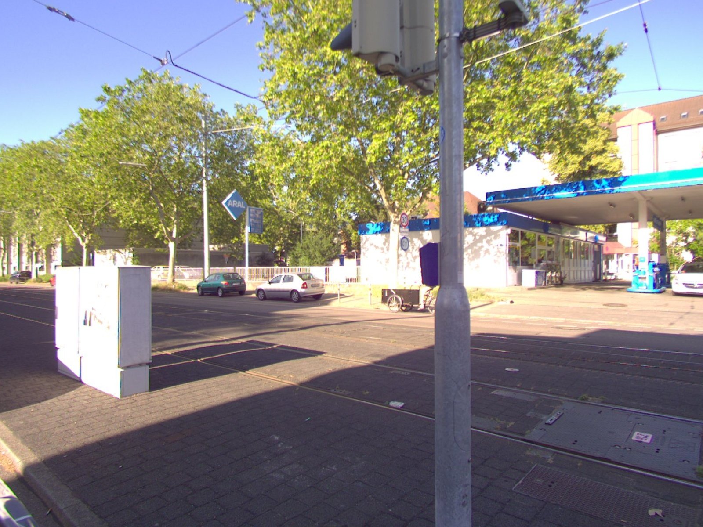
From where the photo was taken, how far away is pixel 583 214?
28621 mm

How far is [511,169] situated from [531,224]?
617 centimetres

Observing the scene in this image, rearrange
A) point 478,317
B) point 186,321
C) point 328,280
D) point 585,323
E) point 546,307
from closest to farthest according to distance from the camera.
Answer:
point 186,321 → point 585,323 → point 478,317 → point 546,307 → point 328,280

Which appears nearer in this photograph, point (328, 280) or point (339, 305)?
point (339, 305)

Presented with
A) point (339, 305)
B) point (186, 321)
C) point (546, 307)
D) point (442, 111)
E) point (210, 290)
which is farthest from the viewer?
point (210, 290)

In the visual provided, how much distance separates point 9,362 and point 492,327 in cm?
958

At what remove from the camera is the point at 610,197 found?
2183 cm

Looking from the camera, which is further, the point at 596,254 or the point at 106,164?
the point at 596,254

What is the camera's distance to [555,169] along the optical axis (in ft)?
180

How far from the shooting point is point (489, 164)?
67.7 ft

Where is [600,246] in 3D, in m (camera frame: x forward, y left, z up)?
(41.69, -23.08, 1.56)

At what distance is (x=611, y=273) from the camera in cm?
4444

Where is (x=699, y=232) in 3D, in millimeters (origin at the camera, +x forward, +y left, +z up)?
(45382, -34827, 3064)

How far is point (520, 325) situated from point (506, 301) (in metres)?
6.68

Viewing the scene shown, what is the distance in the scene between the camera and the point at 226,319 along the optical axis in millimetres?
12173

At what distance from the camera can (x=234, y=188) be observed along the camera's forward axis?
34526 millimetres

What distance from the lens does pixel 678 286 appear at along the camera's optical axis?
1959 cm

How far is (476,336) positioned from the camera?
29.0ft

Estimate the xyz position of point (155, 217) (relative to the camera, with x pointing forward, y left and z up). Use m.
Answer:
(32.53, 14.78, 3.40)

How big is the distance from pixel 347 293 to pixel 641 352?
18.1 metres

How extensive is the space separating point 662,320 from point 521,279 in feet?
40.1

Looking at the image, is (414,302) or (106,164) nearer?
(414,302)

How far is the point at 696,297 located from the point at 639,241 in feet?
120
